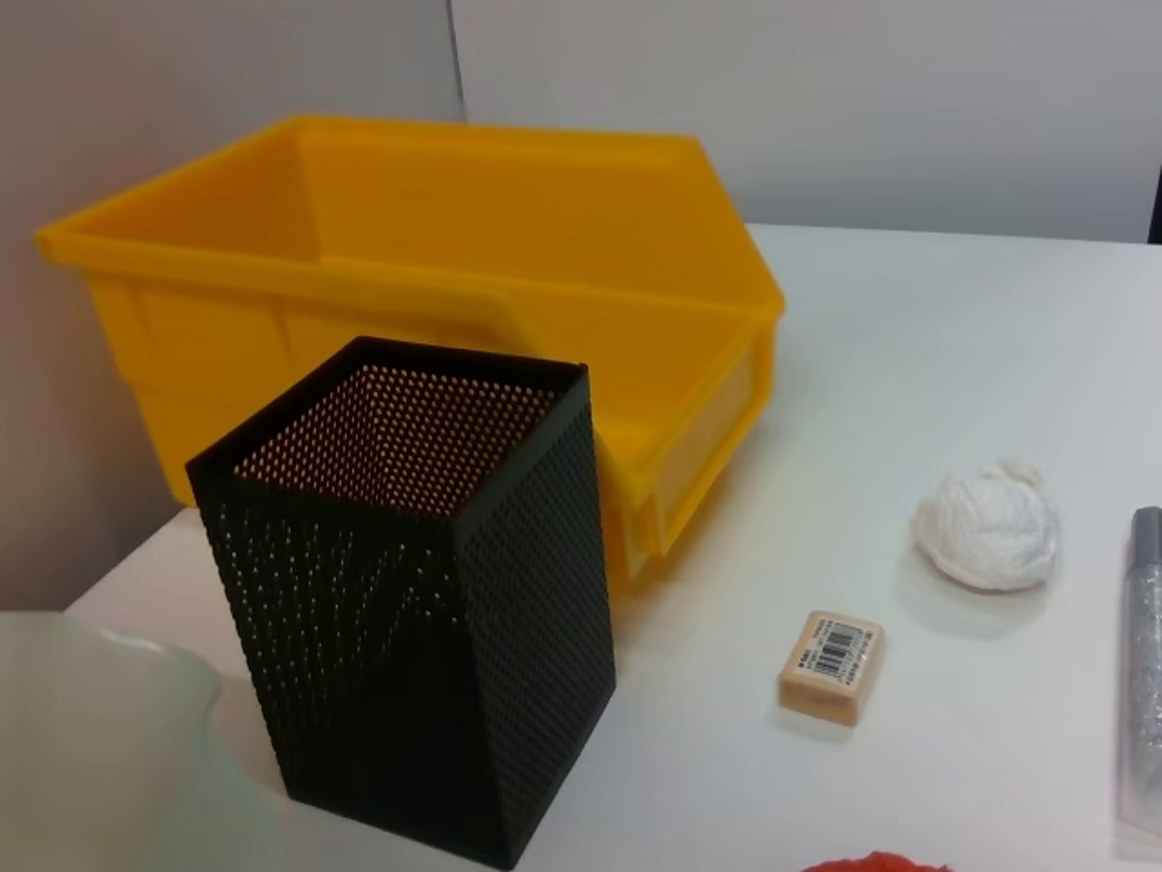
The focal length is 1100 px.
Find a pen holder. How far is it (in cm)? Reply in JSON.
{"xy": [418, 598], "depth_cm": 24.0}
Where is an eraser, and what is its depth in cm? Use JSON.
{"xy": [830, 665], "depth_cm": 31.5}
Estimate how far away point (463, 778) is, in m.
0.267
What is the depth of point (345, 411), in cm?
30.2
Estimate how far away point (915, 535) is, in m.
0.365
